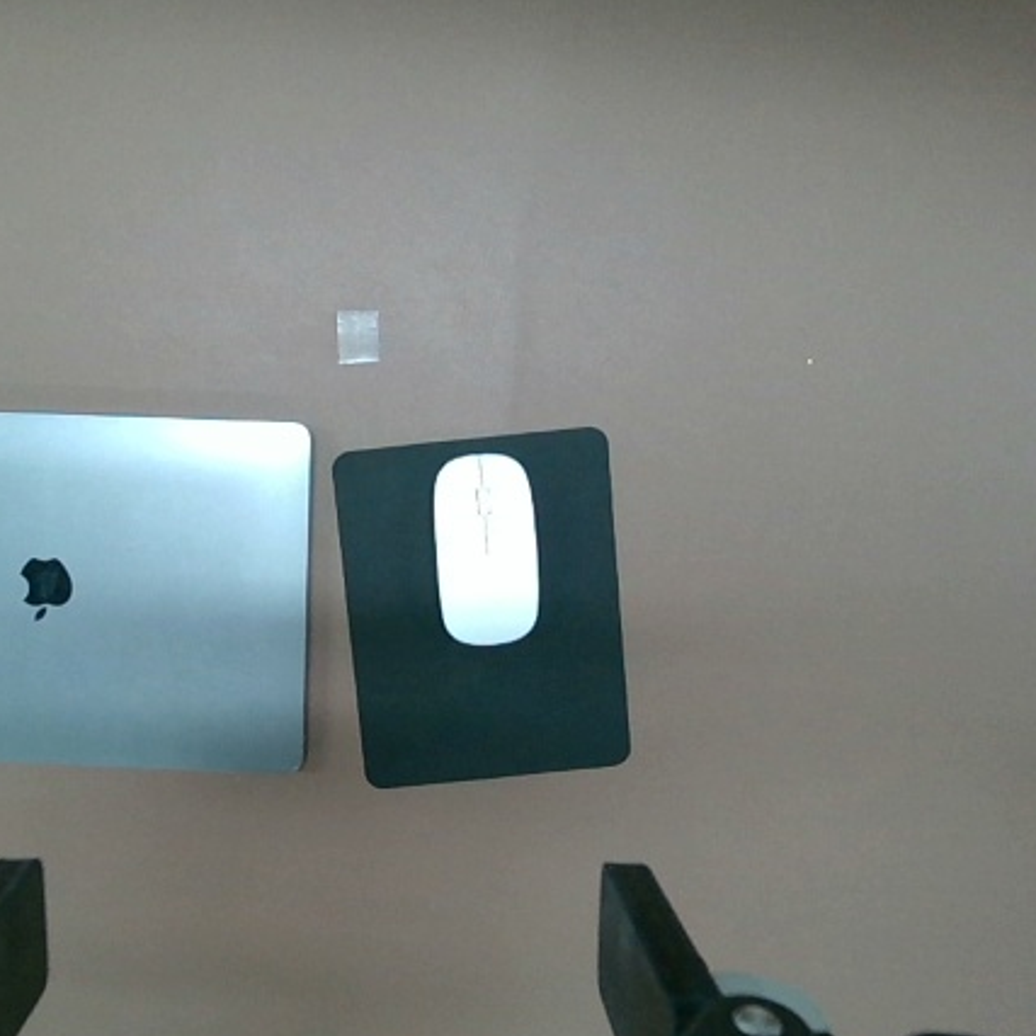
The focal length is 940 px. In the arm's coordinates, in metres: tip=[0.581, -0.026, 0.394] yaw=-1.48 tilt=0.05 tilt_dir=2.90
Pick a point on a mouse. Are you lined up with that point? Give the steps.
Mouse: pixel (486, 525)
Spot straight below the gripper: (376, 546)
Error right in the image ≈ 0.065 m
Error up in the image ≈ 0.012 m
Image right, in the arm's axes = (cos(yaw), sin(yaw)) = (cos(-1.48), sin(-1.48)) = (0.091, -0.996)
Image up, in the arm's axes = (-sin(yaw), cos(yaw)) = (0.996, 0.091)
Move = error right × image right + error up × image up = 0.065 × (0.091, -0.996) + 0.012 × (0.996, 0.091) = (0.018, -0.064) m
New position = tip + move = (0.581, -0.026) + (0.018, -0.064) = (0.599, -0.090) m
Length of the move = √(0.018² + (-0.064)²) = 0.066 m
Lined up (within 0.02 m)? 0.066 ≥ 0.02, so no
